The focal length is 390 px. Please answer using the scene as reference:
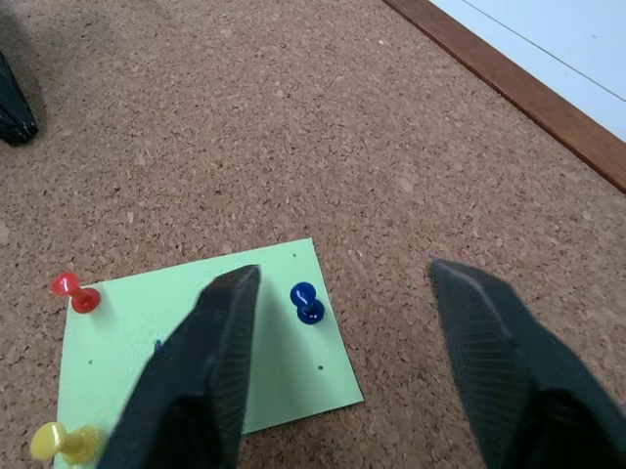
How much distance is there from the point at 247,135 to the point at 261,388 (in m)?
0.091

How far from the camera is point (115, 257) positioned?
0.390ft

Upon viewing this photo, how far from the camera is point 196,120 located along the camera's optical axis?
150 millimetres

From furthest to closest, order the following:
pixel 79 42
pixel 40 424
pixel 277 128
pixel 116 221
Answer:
1. pixel 79 42
2. pixel 277 128
3. pixel 116 221
4. pixel 40 424

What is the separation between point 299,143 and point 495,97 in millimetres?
83

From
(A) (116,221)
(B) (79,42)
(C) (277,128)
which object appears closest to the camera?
(A) (116,221)

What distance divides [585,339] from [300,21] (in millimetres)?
175

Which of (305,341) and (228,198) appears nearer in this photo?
(305,341)

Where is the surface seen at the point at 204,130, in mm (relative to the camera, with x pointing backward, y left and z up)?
(-147, 39, 41)

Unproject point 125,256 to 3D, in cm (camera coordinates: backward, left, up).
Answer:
(-11.9, 5.6, -0.6)

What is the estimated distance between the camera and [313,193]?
13.0 cm

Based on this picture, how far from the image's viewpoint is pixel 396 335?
105 millimetres

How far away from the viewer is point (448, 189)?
13.1 cm

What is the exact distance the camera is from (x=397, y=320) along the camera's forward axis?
10.7 cm

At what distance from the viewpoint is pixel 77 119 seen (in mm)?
152

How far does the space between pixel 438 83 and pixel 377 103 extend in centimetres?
3.0

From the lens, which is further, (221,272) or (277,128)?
(277,128)

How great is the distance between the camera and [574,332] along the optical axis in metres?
0.104

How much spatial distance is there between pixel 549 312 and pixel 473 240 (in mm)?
28

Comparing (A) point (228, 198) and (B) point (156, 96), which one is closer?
(A) point (228, 198)

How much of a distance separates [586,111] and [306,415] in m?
0.175

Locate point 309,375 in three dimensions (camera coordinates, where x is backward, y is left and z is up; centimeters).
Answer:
(-9.9, 0.0, -3.6)

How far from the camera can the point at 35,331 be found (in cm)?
10.7
